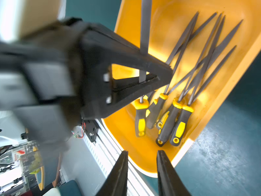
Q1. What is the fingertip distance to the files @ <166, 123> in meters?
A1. Approximately 0.099 metres

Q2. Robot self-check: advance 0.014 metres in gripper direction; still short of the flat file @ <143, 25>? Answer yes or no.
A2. Yes

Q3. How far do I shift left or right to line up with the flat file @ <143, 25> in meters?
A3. 0.004 metres to the right

